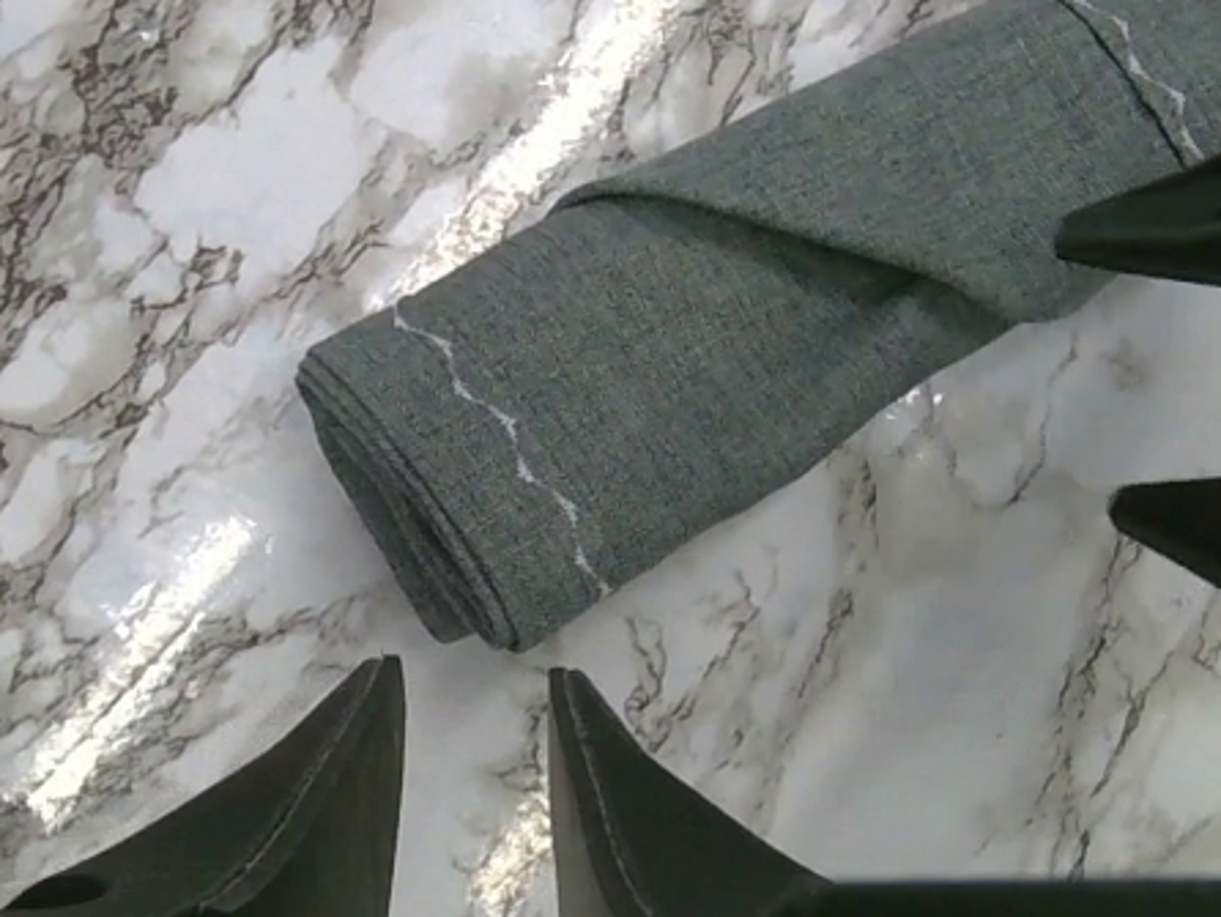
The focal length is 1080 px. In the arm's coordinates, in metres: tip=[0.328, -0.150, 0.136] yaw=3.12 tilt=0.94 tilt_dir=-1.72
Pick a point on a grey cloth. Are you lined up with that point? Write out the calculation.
Grey cloth: pixel (532, 428)
Spot straight below the gripper: (404, 657)
Gap right in the image ≈ 0.024 m
Gap up in the image ≈ 0.051 m
Image right, in the arm's axes = (cos(yaw), sin(yaw)) = (cos(3.12), sin(3.12)) = (-1.000, 0.022)
Image up, in the arm's axes = (-sin(yaw), cos(yaw)) = (-0.022, -1.000)
Move = gap right × image right + gap up × image up = 0.024 × (-1.000, 0.022) + 0.051 × (-0.022, -1.000) = (-0.025, -0.050) m
Goal = tip + move = (0.328, -0.150) + (-0.025, -0.050) = (0.303, -0.200) m
Length of the move = √((-0.025)² + (-0.050)²) = 0.056 m
Lined up (within 0.02 m)? 0.056 ≥ 0.02, so no
